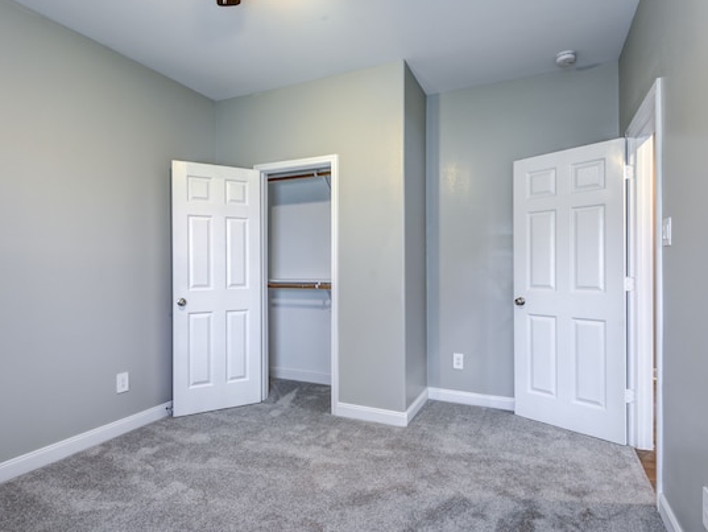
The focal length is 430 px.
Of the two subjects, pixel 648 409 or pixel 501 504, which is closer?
pixel 501 504

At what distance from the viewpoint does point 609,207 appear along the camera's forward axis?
2.79 metres

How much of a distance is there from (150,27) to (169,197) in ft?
3.89

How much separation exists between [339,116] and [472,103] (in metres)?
1.12

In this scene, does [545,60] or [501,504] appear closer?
[501,504]

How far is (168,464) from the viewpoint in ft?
8.10

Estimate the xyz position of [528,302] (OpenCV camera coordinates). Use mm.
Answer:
(1277, 271, 3189)

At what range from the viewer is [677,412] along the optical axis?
181 cm

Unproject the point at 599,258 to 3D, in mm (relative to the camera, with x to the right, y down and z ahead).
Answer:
(1606, -52, 2854)

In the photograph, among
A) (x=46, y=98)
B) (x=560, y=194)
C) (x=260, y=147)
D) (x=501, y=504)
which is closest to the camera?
(x=501, y=504)

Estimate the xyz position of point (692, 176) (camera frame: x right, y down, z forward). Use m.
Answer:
(1.28, -0.34, 1.65)

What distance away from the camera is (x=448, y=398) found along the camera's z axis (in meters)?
3.58

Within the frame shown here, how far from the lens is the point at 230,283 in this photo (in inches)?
136

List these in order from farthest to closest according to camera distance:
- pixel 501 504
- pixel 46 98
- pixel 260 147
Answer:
pixel 260 147, pixel 46 98, pixel 501 504

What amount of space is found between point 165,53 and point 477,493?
10.9ft

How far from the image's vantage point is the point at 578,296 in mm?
2942

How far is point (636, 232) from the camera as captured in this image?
8.94 feet

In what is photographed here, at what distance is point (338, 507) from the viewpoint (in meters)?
2.03

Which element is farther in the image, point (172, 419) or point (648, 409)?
point (172, 419)

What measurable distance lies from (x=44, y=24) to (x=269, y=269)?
261 cm

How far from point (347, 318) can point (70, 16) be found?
2593 millimetres

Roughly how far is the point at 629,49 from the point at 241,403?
3.71 m

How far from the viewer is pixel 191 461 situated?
250cm
